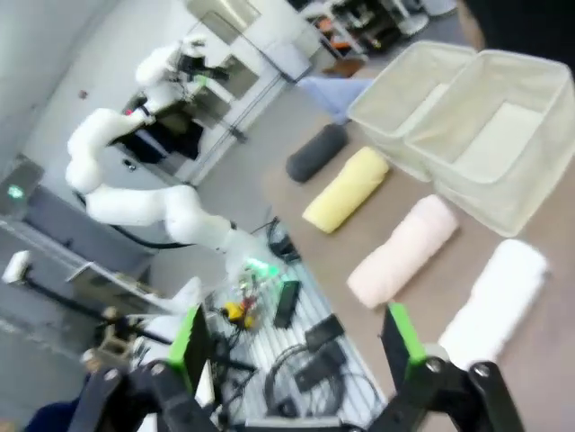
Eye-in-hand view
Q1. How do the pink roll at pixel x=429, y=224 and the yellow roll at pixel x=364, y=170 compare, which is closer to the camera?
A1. The pink roll.

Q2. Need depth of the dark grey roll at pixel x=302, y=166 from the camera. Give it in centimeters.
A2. About 91.9 centimeters.

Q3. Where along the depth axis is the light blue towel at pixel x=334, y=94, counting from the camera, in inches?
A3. About 35.9 inches.

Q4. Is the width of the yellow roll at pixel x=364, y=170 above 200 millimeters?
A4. No.

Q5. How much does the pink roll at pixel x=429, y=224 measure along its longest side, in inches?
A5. About 8.5 inches.

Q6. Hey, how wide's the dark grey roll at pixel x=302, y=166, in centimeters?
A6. About 7.7 centimeters.

